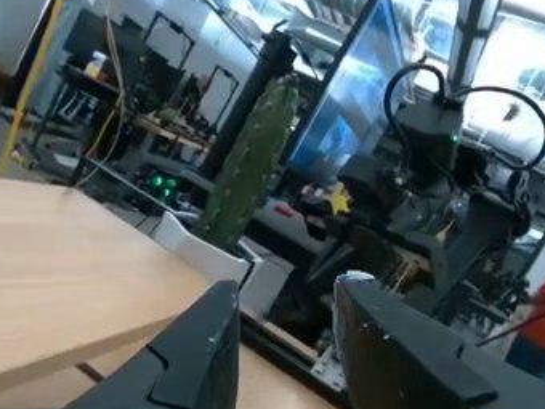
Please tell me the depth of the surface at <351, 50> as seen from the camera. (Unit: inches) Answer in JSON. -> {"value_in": 41.5}
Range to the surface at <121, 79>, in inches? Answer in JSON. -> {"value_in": 160.7}
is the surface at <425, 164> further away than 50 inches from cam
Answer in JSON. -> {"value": false}
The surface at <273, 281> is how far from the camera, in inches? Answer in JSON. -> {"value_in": 43.7}
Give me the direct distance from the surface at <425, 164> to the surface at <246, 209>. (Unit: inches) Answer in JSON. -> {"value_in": 8.9}
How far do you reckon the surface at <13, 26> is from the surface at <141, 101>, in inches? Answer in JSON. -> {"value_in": 61.2}
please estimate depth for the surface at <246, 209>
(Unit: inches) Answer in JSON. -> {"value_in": 26.1}
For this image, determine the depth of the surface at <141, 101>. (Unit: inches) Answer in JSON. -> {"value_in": 165.0}
